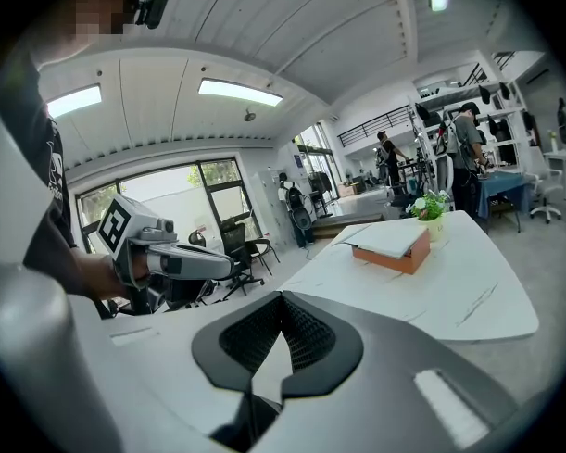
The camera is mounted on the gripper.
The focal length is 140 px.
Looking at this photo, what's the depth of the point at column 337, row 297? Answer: 0.36 m from the camera.
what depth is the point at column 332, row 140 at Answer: Around 5.19 m.
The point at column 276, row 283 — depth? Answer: Roughly 1.94 m.
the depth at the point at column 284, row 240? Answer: Around 3.16 m.
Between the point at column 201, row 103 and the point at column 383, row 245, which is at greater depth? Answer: The point at column 201, row 103, it's more distant.
